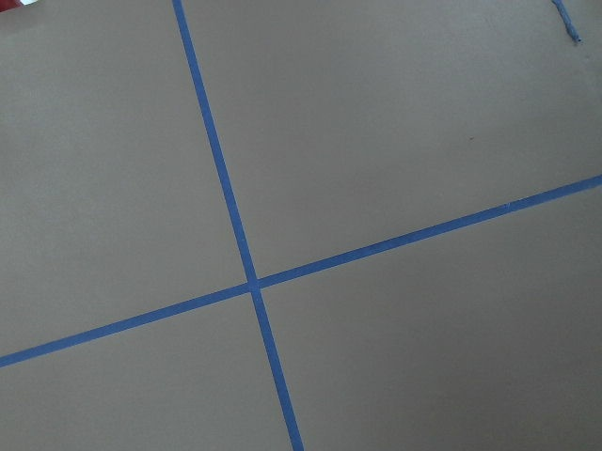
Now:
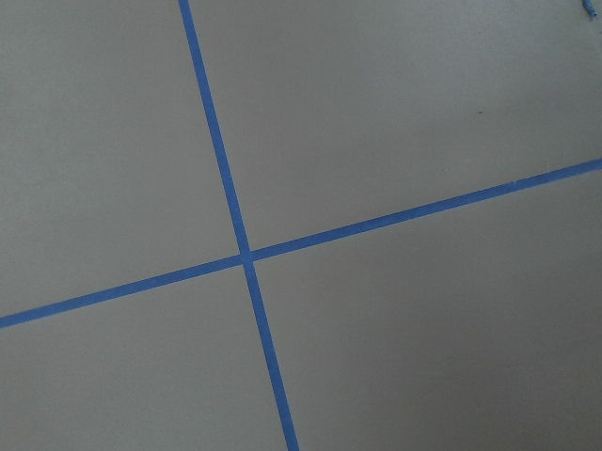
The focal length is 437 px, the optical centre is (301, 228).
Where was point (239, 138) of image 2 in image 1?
[244, 173]
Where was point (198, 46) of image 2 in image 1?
[203, 90]
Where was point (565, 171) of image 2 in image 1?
[557, 191]
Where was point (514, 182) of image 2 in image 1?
[508, 204]
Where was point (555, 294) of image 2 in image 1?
[553, 311]
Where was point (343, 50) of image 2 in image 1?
[339, 86]
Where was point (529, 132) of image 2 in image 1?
[520, 156]
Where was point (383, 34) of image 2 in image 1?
[375, 69]
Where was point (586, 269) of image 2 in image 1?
[583, 286]
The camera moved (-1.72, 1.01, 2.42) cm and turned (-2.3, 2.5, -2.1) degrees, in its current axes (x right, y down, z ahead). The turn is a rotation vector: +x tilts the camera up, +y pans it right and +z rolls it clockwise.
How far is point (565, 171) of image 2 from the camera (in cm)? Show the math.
In image 1: (557, 191)
Lens distortion: small
Corrected for the turn = (557, 191) rotated by (2.3, -2.5, 2.1) degrees = (534, 183)
Disparity in x = 534 - 565 = -31 px
Pixels from centre = 534 - 301 = 233 px
Depth = (focal length * move right - pixels from centre * move ahead) / disparity = (437 * (-1.72) - 233 * 2.42) / (-31) = (-751.64 - 563.86) / (-31) = -1315.5 / (-31) = 42.4 cm
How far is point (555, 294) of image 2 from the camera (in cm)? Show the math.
In image 1: (553, 311)
Lens distortion: small
Corrected for the turn = (553, 311) rotated by (2.3, -2.5, 2.1) degrees = (524, 300)
Disparity in x = 524 - 555 = -31 px
Pixels from centre = 524 - 301 = 223 px
Depth = (focal length * move right - pixels from centre * move ahead) / disparity = (437 * (-1.72) - 223 * 2.42) / (-31) = (-751.64 - 539.66) / (-31) = -1291.3 / (-31) = 41.7 cm
